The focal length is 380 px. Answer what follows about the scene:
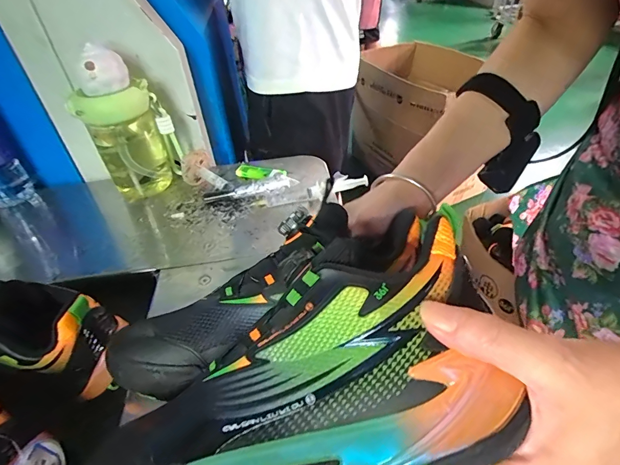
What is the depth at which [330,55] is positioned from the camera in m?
0.69

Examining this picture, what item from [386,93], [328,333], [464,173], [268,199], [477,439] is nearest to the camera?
[477,439]

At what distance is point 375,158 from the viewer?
1.64 m

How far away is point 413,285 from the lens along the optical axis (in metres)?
0.19

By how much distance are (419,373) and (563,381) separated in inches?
2.22

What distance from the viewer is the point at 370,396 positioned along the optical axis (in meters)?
0.17

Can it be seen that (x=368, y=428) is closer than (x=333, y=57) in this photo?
Yes

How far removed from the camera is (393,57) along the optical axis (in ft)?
6.25

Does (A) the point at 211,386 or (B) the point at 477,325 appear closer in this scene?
(B) the point at 477,325

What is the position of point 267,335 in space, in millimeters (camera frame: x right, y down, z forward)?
(-23, 54, 199)

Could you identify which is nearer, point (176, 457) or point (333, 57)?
point (176, 457)

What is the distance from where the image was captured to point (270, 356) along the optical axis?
192mm

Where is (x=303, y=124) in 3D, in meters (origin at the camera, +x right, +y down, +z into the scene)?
(-0.012, -0.202, 0.713)

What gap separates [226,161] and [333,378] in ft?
1.97

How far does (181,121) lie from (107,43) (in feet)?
0.90

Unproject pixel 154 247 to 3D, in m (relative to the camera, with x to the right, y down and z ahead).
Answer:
(-0.202, 0.020, 0.494)

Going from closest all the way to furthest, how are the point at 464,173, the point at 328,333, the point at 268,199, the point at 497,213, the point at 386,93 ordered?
the point at 328,333, the point at 464,173, the point at 268,199, the point at 497,213, the point at 386,93

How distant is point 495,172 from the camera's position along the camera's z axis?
38.6 centimetres

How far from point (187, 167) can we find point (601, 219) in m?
0.53

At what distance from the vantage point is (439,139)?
33.9 centimetres

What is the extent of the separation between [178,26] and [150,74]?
9.6 cm

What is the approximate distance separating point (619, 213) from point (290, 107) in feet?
1.69

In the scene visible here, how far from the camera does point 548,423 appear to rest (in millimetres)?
161
